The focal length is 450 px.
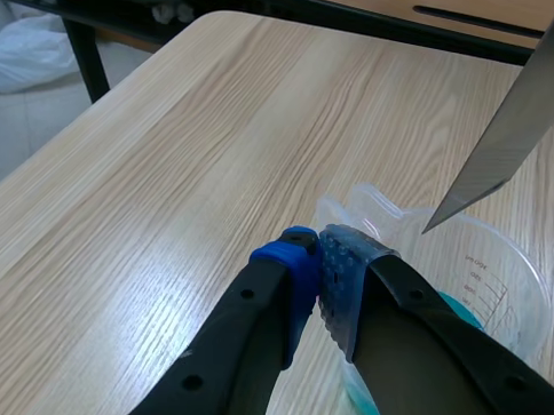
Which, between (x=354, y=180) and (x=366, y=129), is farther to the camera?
(x=366, y=129)

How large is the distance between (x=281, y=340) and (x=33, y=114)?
199.8 cm

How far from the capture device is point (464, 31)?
533 millimetres

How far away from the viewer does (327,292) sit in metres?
0.103

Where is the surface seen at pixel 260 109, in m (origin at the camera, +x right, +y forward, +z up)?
(-0.016, 0.437, 0.094)

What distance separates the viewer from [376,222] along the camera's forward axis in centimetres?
23.6

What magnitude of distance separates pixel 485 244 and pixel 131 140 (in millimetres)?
311

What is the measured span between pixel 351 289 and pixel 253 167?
29.6cm

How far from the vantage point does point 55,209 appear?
34.9 cm

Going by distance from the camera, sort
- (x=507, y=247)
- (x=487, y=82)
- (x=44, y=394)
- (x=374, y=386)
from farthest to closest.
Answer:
(x=487, y=82) > (x=44, y=394) > (x=507, y=247) > (x=374, y=386)

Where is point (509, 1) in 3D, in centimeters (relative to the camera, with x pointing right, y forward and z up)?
(30.8, 59.7, 27.2)

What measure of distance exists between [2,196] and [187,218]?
0.153 metres

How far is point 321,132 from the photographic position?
41.1 centimetres

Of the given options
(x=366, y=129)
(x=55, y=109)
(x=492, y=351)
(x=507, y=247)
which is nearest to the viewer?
(x=492, y=351)

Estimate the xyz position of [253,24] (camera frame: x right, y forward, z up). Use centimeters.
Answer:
(-2.8, 55.8, 22.3)

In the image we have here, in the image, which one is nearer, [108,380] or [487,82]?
[108,380]

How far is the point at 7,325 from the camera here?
282mm

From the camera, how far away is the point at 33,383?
0.840 ft

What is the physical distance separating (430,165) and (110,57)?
1.829m

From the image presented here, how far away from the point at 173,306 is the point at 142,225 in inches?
3.04

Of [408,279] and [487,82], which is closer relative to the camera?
[408,279]

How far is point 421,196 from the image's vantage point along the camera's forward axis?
35.4 cm

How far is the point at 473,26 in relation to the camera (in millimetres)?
542
